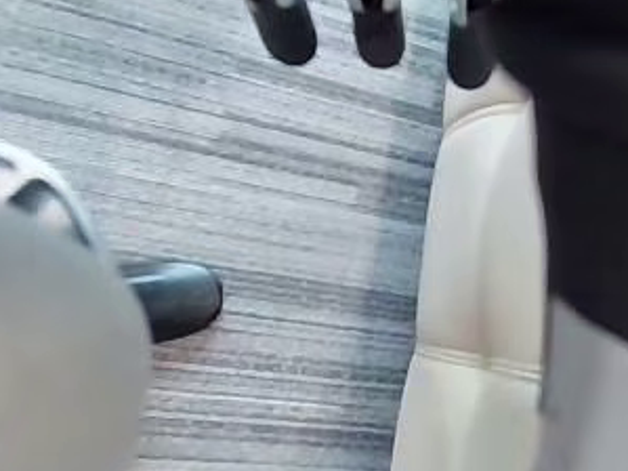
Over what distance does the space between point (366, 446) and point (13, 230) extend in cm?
47.6

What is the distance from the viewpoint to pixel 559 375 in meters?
0.067

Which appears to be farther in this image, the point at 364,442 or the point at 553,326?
the point at 364,442

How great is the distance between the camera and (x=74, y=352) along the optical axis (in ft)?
0.505

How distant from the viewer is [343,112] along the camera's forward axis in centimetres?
61.2

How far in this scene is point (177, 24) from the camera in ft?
1.953

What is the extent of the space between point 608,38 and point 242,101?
0.568 meters

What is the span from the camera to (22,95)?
0.568m

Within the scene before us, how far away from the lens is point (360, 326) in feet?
1.925

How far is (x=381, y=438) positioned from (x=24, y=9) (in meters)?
0.471

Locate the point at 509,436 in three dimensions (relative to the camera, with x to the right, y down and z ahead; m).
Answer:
(0.105, 0.109, 0.330)

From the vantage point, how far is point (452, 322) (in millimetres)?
461

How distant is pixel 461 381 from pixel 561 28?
39.8 cm

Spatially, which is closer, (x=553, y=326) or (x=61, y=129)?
(x=553, y=326)

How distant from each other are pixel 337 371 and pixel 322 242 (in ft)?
0.383

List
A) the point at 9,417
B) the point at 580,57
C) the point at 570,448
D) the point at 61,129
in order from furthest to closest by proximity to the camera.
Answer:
the point at 61,129
the point at 9,417
the point at 570,448
the point at 580,57

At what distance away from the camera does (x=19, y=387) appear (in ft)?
0.465

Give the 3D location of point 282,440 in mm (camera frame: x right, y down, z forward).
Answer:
(-25, 177, 568)

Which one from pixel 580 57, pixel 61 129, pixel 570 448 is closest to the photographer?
pixel 580 57

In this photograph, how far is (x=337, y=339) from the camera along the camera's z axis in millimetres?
582

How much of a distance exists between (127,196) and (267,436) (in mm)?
234

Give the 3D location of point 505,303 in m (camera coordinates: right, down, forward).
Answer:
(0.114, 0.042, 0.366)

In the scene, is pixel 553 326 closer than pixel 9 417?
Yes
